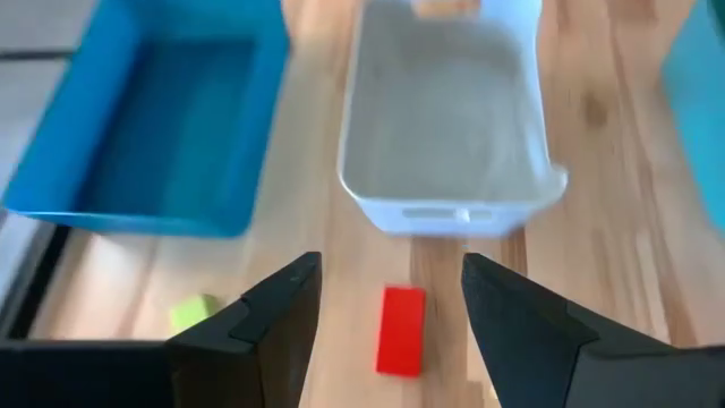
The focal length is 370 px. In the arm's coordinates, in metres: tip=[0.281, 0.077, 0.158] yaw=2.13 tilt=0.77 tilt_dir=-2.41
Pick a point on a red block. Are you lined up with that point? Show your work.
Red block: at (401, 329)
Going straight down, the gripper lands at: (417, 326)
Error right in the picture ~ -0.011 m
Error up in the picture ~ -0.001 m
Picture right, in the arm's axes = (cos(yaw), sin(yaw)) = (cos(2.13), sin(2.13)) = (-0.531, 0.848)
Picture up, in the arm's axes = (-sin(yaw), cos(yaw)) = (-0.848, -0.531)
Move = error right * picture right + error up * picture up = -0.011 * (-0.531, 0.848) + (-0.001) * (-0.848, -0.531) = (0.007, -0.009) m
Target = tip + move = (0.281, 0.077) + (0.007, -0.009) = (0.288, 0.068) m
Distance to move = sqrt(0.007**2 + (-0.009)**2) = 0.011 m
Lined up (within 0.02 m)? 0.011 < 0.02, so yes
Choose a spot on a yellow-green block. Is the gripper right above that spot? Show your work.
Yellow-green block: at (195, 312)
Going straight down, the gripper lands at: (417, 326)
Error right in the picture ~ -0.171 m
Error up in the picture ~ 0.013 m
Picture right, in the arm's axes = (cos(yaw), sin(yaw)) = (cos(2.13), sin(2.13)) = (-0.531, 0.848)
Picture up, in the arm's axes = (-sin(yaw), cos(yaw)) = (-0.848, -0.531)
Move = error right * picture right + error up * picture up = -0.171 * (-0.531, 0.848) + 0.013 * (-0.848, -0.531) = (0.080, -0.152) m
Target = tip + move = (0.281, 0.077) + (0.080, -0.152) = (0.361, -0.075) m
Distance to move = sqrt(0.080**2 + (-0.152)**2) = 0.172 m
Lined up (within 0.02 m)? 0.172 >= 0.02, so no
